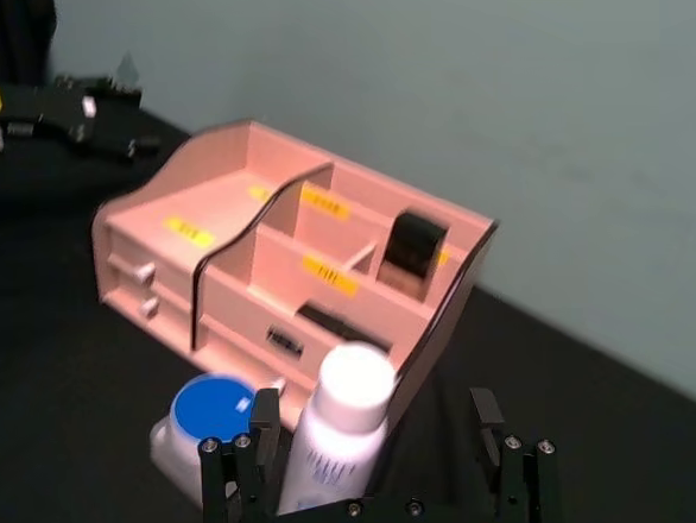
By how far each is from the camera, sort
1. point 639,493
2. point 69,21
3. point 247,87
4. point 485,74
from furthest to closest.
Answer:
point 69,21
point 247,87
point 485,74
point 639,493

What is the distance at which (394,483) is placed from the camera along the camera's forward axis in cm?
32.7

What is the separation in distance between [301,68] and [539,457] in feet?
1.978

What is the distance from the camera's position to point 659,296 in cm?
47.5

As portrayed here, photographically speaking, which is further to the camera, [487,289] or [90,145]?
[487,289]

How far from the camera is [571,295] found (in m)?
0.527

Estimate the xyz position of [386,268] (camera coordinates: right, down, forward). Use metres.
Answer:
(0.030, 0.005, 0.368)

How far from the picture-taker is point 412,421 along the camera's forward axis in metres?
0.377

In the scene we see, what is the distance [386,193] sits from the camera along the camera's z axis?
0.435 meters

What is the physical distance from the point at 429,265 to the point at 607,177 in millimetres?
247

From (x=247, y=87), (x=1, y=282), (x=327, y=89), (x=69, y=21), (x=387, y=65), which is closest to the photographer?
(x=1, y=282)

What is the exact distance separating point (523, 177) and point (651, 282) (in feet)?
0.555

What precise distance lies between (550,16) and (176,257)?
16.23 inches

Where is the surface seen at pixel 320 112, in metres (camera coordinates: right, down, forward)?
(-0.038, -0.204, 0.637)

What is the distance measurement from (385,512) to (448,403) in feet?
1.021

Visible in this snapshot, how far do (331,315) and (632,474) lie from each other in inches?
10.99

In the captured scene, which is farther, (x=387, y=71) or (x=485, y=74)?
(x=387, y=71)

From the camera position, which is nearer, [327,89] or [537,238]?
[537,238]

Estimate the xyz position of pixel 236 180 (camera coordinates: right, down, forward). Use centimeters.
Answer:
(-11.7, -8.6, 49.2)

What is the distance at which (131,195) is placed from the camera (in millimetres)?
395

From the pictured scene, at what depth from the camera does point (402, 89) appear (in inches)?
21.97

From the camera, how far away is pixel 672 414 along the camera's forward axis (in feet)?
1.466

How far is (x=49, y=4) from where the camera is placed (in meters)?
0.890
